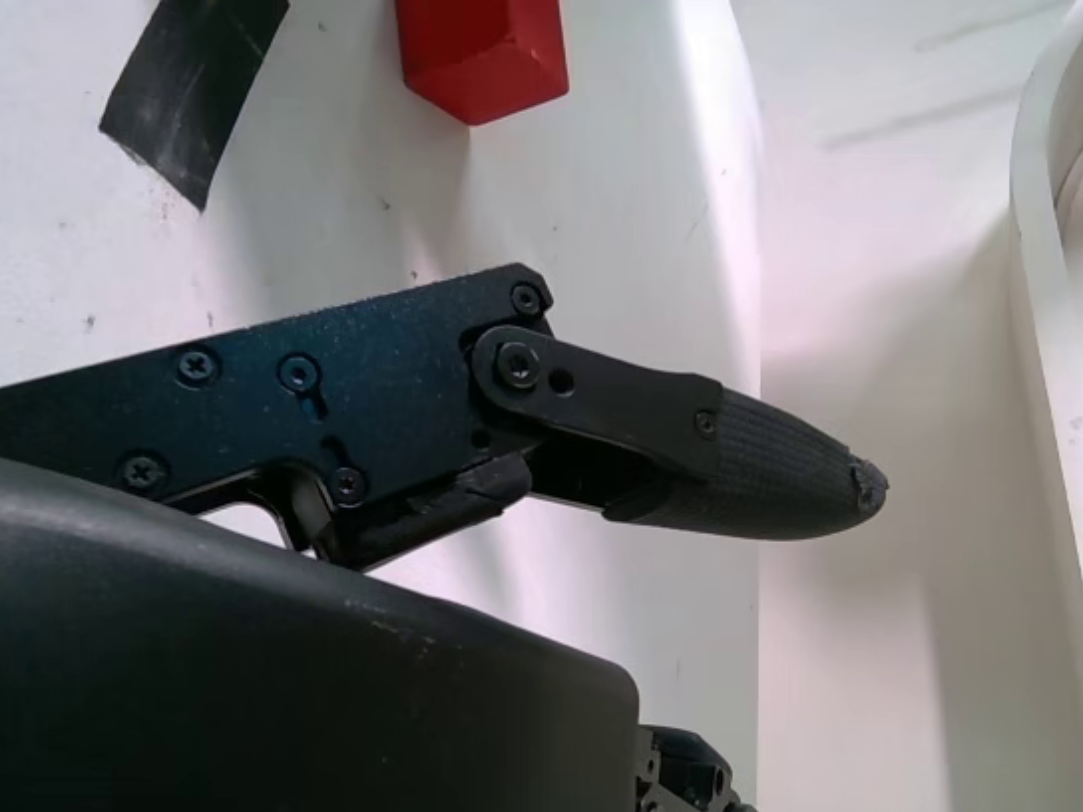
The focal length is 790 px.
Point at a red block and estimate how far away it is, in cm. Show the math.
Position in the image: (484, 60)
Edge pixels: (403, 62), (564, 62)
Size in the image = 564 - 403 = 161 px
Real size ≈ 6.1 cm
Depth = focal length · real size / size in the image = 790 · 6.1 / 161 = 29.9 cm
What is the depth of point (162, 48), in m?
0.20
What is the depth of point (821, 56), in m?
1.00
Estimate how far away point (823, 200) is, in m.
0.94
